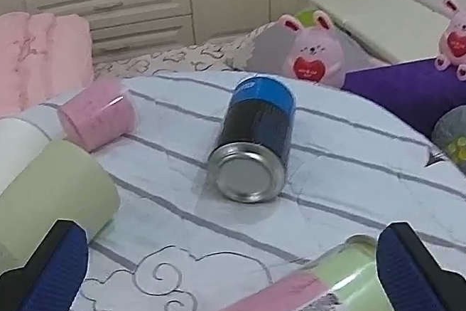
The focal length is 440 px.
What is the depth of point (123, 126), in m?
0.438
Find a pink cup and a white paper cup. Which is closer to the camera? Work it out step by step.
Pink cup: at (101, 112), depth ≈ 41.9 cm
White paper cup: at (15, 144), depth ≈ 34.8 cm
Comparison: 34.8 < 41.9
Answer: white paper cup
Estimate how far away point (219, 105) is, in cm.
49.3
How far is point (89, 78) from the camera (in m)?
1.230
